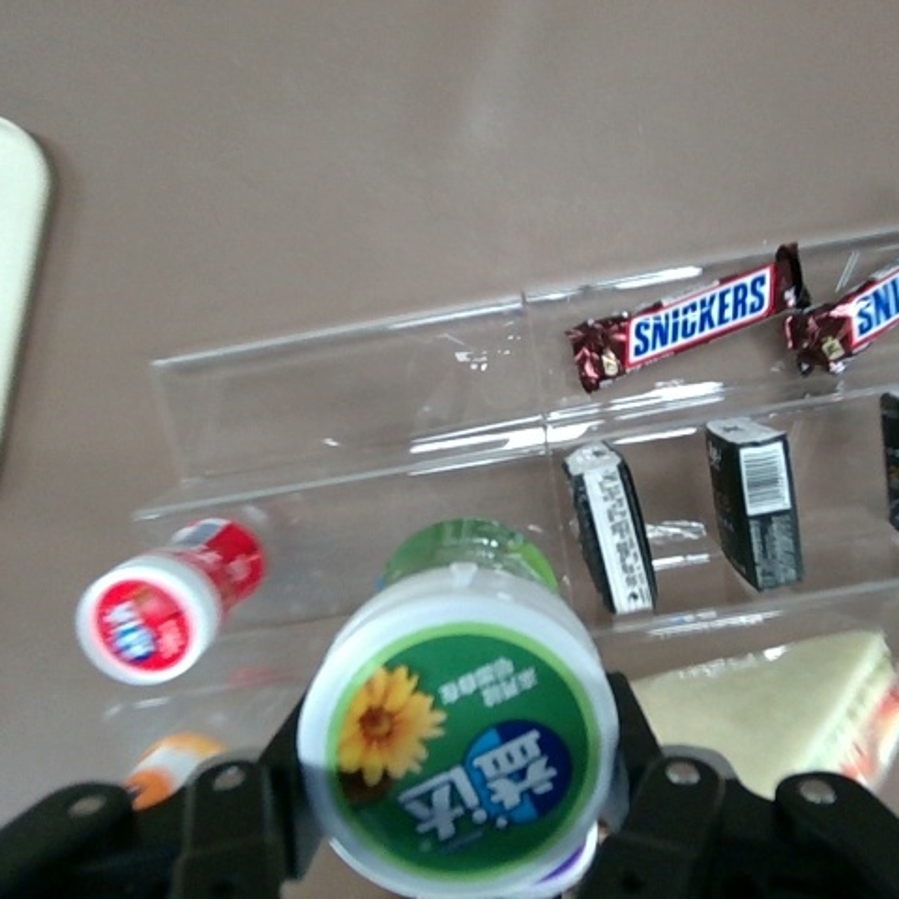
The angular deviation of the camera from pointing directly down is 12 degrees.
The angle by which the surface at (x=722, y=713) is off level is 82 degrees.
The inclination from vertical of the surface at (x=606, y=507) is 88 degrees.
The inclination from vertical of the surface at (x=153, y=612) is 86 degrees.
